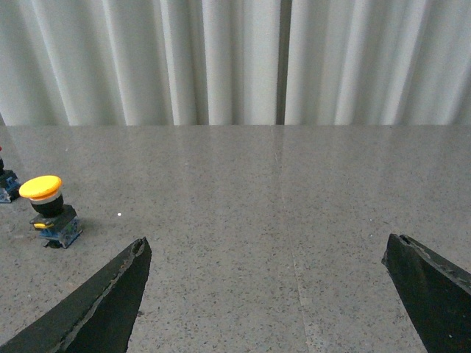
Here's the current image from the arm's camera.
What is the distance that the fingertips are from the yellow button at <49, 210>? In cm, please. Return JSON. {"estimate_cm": 29.4}
